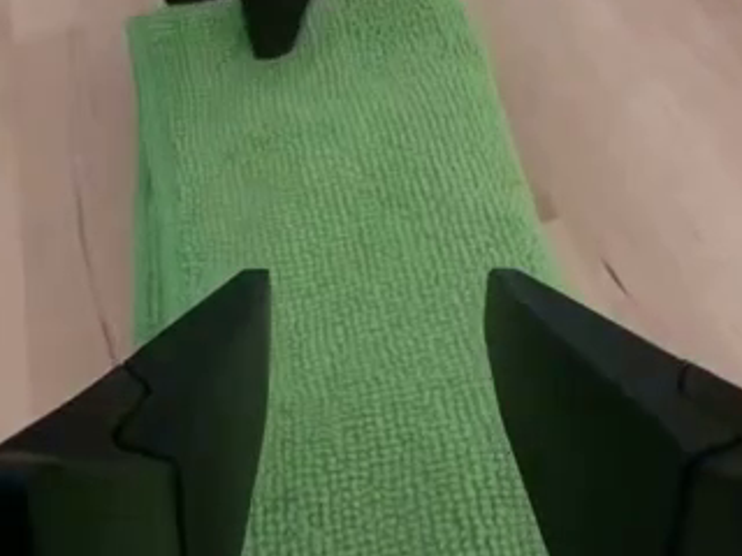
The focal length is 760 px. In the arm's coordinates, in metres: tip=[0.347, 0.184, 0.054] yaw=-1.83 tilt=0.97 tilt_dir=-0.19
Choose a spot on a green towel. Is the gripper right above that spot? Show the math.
Green towel: pixel (332, 177)
Spot straight below the gripper: (403, 437)
Error right in the picture: about -0.016 m
Error up in the picture: about 0.070 m
Picture right, in the arm's axes = (cos(yaw), sin(yaw)) = (cos(-1.83), sin(-1.83)) = (-0.256, -0.967)
Picture up, in the arm's axes = (-sin(yaw), cos(yaw)) = (0.967, -0.256)
Move = error right * picture right + error up * picture up = -0.016 * (-0.256, -0.967) + 0.070 * (0.967, -0.256) = (0.072, -0.002) m
Target = tip + move = (0.347, 0.184) + (0.072, -0.002) = (0.419, 0.182) m
Length of the move = sqrt(0.072^2 + (-0.002)^2) = 0.072 m
Lined up (within 0.02 m)? 0.072 >= 0.02, so no
